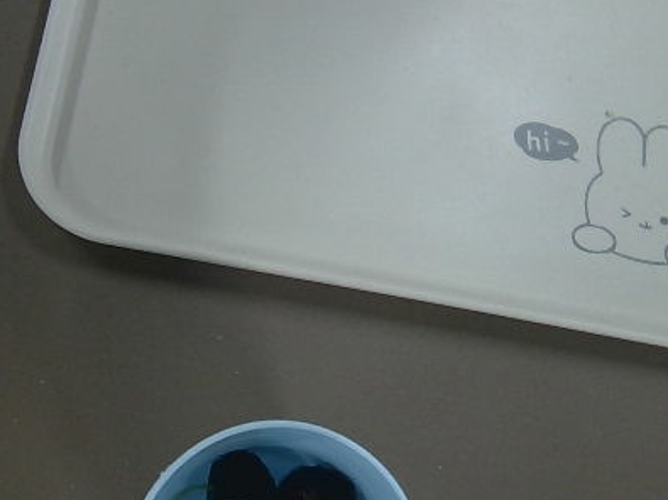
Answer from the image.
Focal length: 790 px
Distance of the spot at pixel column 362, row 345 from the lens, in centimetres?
That's 29.7 centimetres.
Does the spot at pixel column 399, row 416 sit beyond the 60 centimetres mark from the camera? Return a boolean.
false
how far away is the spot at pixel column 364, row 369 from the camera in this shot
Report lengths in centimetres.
Roughly 29.5 centimetres from the viewpoint.
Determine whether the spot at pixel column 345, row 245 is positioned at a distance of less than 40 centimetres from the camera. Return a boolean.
true
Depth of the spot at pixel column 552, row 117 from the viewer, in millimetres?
It's roughly 341 millimetres from the lens.
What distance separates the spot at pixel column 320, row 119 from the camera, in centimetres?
About 31.5 centimetres.
